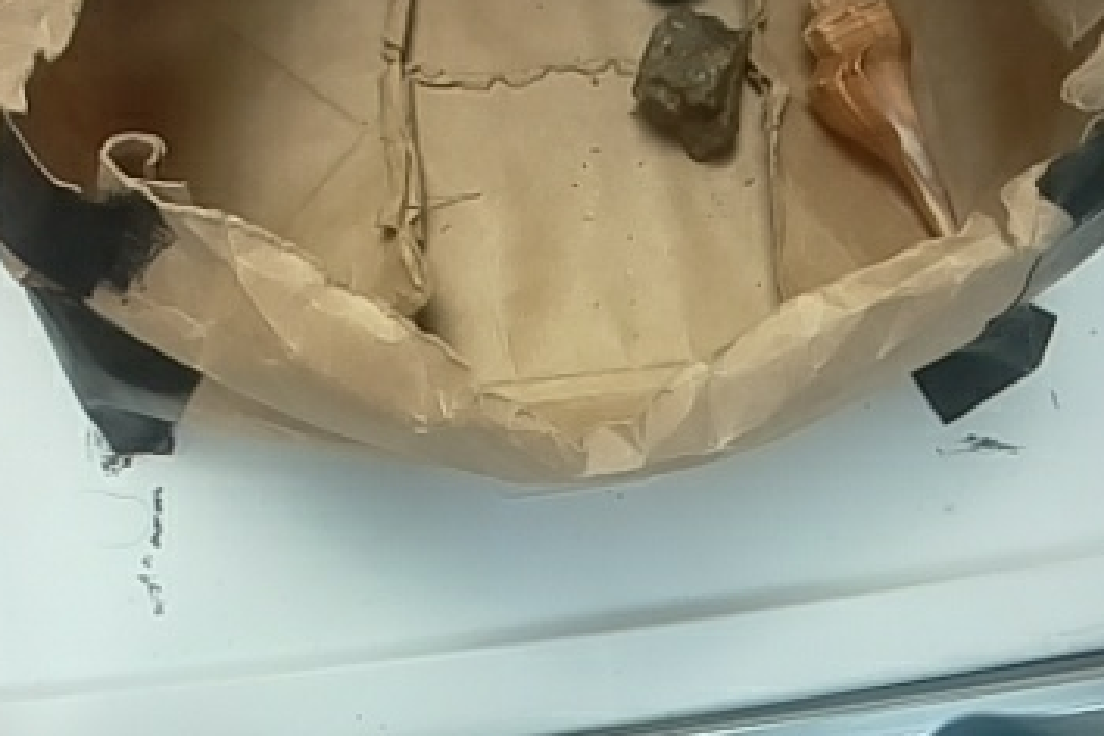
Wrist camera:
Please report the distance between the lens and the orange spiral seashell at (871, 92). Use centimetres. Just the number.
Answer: 27.8
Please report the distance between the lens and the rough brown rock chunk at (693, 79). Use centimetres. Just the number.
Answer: 27.3
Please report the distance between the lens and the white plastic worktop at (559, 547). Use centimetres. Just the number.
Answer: 29.0
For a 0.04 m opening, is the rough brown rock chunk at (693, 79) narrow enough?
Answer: yes
